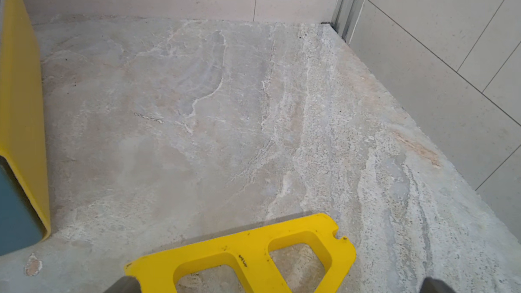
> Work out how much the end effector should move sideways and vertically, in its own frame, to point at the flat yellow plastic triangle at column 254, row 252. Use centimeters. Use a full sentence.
To line the gripper up with the flat yellow plastic triangle at column 254, row 252 in its own frame, it should move 1.7 cm to the left and 5.6 cm down.
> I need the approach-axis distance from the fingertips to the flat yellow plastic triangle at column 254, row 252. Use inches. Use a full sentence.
The forward offset of the flat yellow plastic triangle at column 254, row 252 from the gripper's fingertips along the gripper's axis is 2.4 in.
